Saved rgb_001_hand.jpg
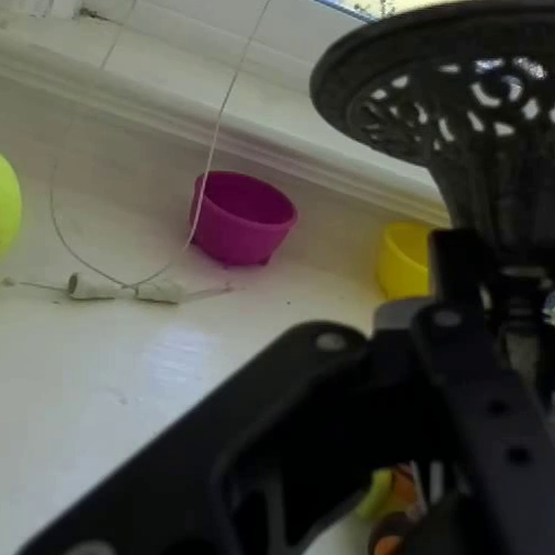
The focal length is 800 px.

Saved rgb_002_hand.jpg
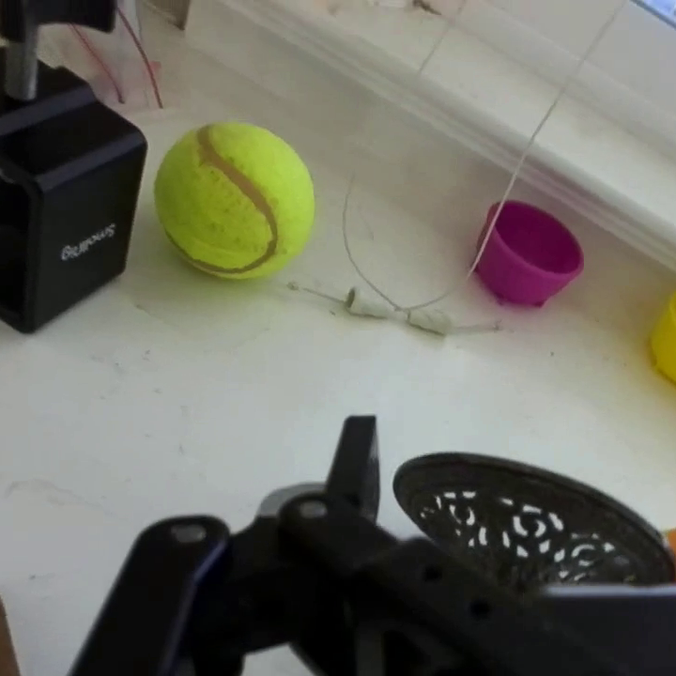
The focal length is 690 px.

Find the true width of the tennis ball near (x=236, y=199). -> Around 6.2 centimeters.
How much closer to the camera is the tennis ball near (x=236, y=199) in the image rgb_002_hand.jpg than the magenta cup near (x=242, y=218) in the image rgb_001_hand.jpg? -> 21.0 centimeters.
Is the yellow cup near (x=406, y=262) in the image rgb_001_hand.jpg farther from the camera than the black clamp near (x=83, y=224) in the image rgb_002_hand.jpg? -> Yes.
